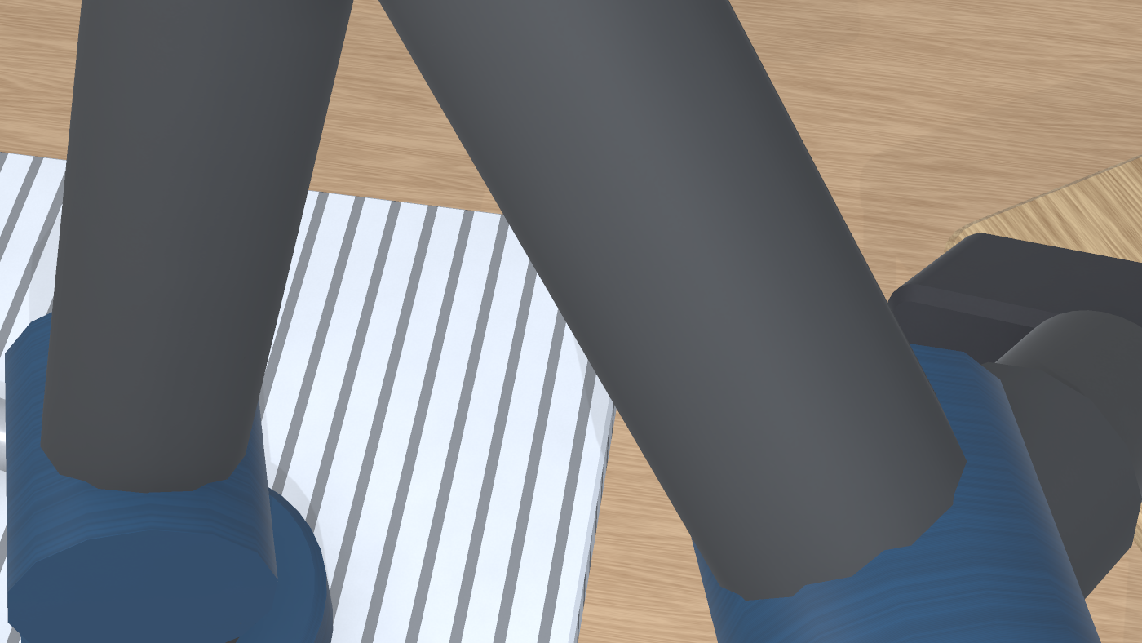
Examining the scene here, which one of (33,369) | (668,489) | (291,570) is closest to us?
(668,489)

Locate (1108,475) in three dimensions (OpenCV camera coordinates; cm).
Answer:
(13.2, 3.8, 47.4)

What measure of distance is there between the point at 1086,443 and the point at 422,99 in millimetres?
1724

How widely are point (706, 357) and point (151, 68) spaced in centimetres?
15.3

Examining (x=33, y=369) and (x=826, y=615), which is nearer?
(x=826, y=615)

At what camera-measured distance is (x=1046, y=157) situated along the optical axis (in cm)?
211.0

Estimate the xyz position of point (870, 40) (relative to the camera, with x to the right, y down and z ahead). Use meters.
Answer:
(0.344, -0.323, 2.214)

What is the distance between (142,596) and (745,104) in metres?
0.30

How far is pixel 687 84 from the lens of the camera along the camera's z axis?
0.39m

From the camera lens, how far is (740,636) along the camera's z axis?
1.436 ft

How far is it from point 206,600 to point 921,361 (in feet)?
0.90

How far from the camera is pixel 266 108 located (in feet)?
1.53

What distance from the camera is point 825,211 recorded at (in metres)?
0.41

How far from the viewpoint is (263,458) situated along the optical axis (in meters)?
0.64

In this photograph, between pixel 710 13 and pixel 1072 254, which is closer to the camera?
pixel 710 13

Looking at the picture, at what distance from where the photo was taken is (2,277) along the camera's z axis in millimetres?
830

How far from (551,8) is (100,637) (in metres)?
0.33

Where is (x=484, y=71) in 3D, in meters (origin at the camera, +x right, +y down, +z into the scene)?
(-0.017, -0.051, 0.389)

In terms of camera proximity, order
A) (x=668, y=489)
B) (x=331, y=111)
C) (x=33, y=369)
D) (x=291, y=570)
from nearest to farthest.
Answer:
(x=668, y=489)
(x=33, y=369)
(x=291, y=570)
(x=331, y=111)

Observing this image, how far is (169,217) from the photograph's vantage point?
19.40 inches

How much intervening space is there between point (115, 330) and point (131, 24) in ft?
0.37

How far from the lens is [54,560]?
1.918 ft

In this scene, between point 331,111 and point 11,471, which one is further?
point 331,111
